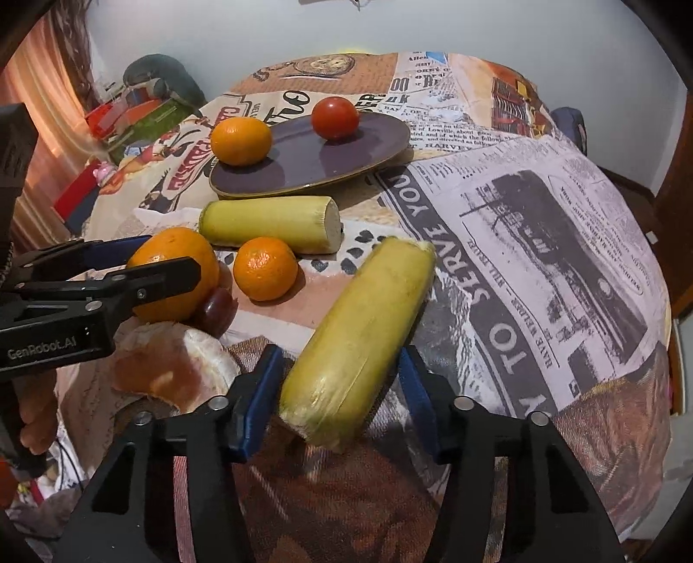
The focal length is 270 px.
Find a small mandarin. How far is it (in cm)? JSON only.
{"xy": [265, 269], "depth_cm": 13.8}
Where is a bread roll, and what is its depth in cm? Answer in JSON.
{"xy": [173, 368], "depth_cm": 11.3}
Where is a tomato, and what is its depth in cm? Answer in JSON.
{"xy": [335, 117], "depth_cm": 22.1}
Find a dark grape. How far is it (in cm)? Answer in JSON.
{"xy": [215, 305], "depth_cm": 14.1}
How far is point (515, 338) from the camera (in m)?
0.12
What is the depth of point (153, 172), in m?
0.29
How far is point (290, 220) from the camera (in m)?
0.15
